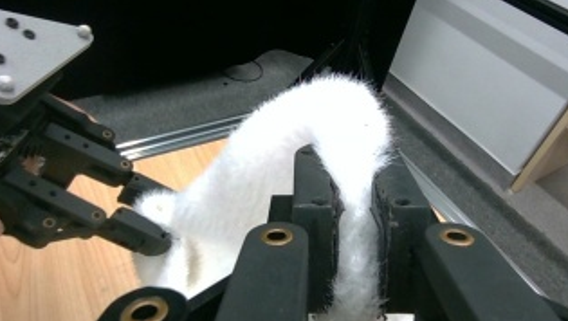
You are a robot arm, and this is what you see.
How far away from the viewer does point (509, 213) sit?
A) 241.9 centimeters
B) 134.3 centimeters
B) 134.3 centimeters

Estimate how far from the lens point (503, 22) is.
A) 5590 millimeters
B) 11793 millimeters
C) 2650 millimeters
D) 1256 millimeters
D) 1256 millimeters

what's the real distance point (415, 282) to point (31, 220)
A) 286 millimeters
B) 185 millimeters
B) 185 millimeters

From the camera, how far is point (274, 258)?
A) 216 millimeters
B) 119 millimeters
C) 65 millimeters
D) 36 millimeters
C) 65 millimeters

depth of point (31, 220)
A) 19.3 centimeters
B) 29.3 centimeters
A) 19.3 centimeters

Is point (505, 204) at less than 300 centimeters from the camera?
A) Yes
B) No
A) Yes

